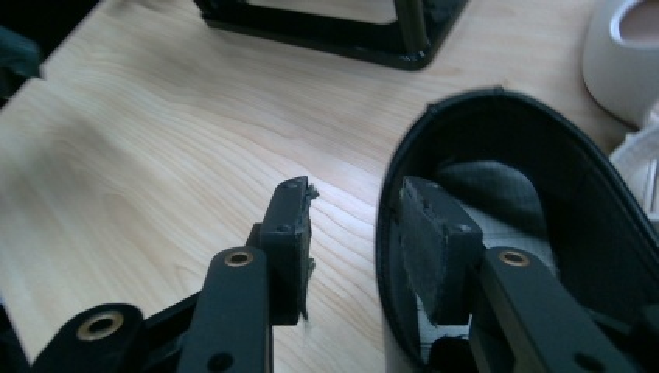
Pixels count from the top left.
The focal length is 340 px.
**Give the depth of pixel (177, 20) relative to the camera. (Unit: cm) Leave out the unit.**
40.4

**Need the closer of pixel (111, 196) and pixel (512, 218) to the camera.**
pixel (512, 218)

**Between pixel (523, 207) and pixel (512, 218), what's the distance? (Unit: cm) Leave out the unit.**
0.7

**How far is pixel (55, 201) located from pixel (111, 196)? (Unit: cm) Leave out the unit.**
8.2

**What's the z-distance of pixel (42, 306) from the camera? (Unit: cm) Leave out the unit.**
28.3

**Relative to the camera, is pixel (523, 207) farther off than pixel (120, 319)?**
yes

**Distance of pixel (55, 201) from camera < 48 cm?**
yes

